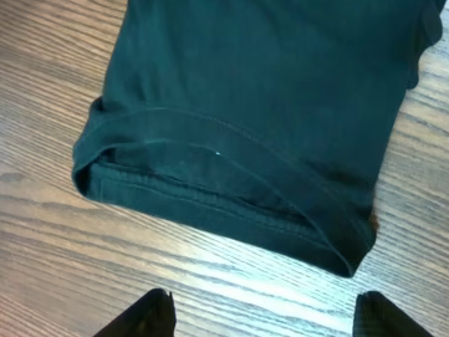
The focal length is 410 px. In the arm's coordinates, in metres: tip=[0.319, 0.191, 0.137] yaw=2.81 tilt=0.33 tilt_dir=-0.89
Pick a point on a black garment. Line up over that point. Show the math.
Black garment: pixel (279, 30)
Where the gripper would land: (332, 169)
Error right in the image ≈ -0.030 m
Error up in the image ≈ 0.071 m
Image right, in the arm's axes = (cos(yaw), sin(yaw)) = (cos(2.81), sin(2.81)) = (-0.946, 0.326)
Image up, in the arm's axes = (-sin(yaw), cos(yaw)) = (-0.326, -0.946)
Move = error right * image right + error up * image up = -0.030 * (-0.946, 0.326) + 0.071 * (-0.326, -0.946) = (0.005, -0.077) m
Target = tip + move = (0.319, 0.191) + (0.005, -0.077) = (0.324, 0.114) m
Distance to move = sqrt(0.005^2 + (-0.077)^2) = 0.077 m
Lined up to begin with (within 0.02 m)? 0.077 >= 0.02, so no
